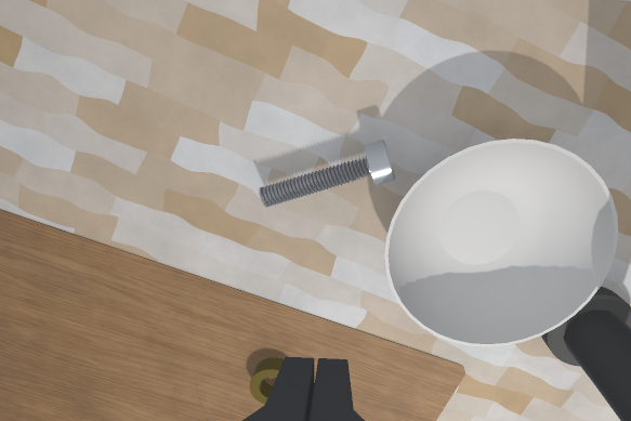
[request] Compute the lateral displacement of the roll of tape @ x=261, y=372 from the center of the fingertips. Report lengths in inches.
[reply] 3.7 inches left.
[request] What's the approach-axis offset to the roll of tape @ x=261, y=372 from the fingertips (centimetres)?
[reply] 24.2 centimetres along the approach axis.
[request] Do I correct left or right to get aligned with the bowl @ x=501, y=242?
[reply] The answer is right.
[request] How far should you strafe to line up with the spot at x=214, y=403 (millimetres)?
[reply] Estimate: 161 millimetres left.
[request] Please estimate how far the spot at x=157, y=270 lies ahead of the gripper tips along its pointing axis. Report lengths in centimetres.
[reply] The spot at x=157, y=270: 26.1 centimetres.
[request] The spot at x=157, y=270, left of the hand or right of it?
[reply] From what I can see, left.
